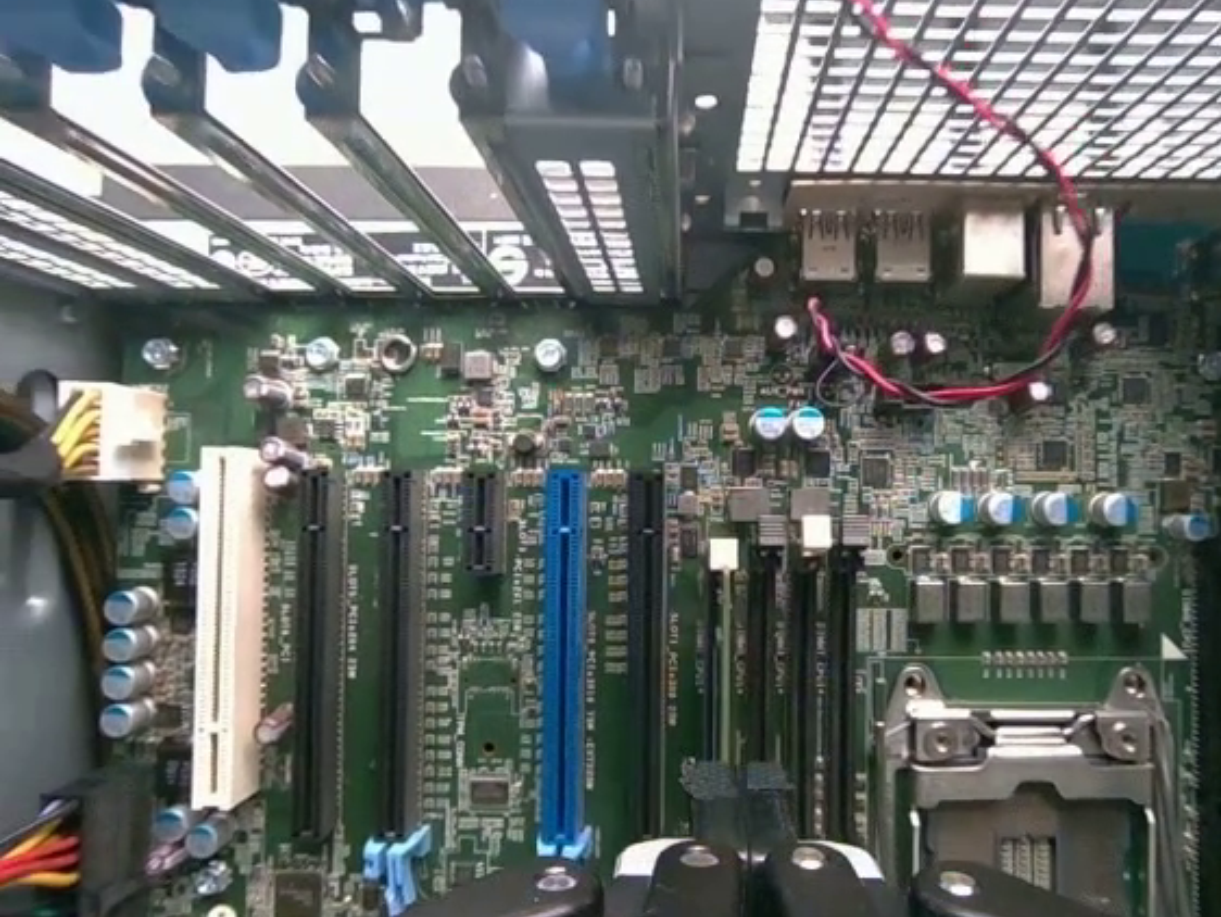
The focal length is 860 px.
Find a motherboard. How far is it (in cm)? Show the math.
Location: (481, 572)
Edges: (127, 620), (1193, 577)
Span in pixels = √((1193 - 127)² + (620 - 577)²) = 1067 px
Physical span ≈ 26.9 cm
Depth = focal length · physical span / span in pixels = 860 · 26.9 / 1067 = 21.7 cm
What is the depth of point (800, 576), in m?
0.215
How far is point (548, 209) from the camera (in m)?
0.146
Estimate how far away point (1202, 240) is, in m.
0.215
